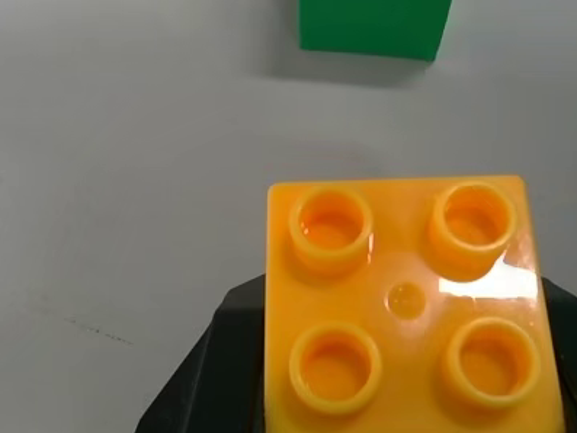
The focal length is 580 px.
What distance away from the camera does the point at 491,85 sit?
0.420 feet

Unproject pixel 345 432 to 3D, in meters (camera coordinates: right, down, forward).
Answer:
(0.006, 0.025, 0.063)

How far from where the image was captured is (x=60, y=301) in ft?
0.343

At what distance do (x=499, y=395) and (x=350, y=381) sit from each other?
0.017 metres

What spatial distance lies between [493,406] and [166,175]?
0.080 metres

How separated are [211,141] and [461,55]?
0.061 metres

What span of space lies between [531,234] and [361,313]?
0.024 meters

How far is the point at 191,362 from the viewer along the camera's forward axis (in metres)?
0.075

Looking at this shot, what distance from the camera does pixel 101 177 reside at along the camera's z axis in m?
0.117

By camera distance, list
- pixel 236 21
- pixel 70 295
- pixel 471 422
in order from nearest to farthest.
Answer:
pixel 471 422 → pixel 70 295 → pixel 236 21

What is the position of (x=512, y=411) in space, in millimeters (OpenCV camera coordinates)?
(25, 22, 62)

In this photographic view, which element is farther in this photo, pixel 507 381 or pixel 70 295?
pixel 70 295

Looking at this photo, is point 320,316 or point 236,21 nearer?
point 320,316

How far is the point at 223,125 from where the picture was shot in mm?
124

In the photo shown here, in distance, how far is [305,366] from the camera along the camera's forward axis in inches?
2.61

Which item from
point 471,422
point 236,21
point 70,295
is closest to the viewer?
point 471,422

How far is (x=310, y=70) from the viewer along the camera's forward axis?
13.2cm

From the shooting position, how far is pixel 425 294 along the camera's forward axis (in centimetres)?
6.9

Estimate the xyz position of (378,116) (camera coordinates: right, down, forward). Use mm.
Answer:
(20, -22, 125)

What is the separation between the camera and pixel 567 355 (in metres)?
0.068

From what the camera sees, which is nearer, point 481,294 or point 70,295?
point 481,294

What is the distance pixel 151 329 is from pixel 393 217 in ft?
0.166

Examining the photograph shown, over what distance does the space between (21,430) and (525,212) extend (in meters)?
0.085
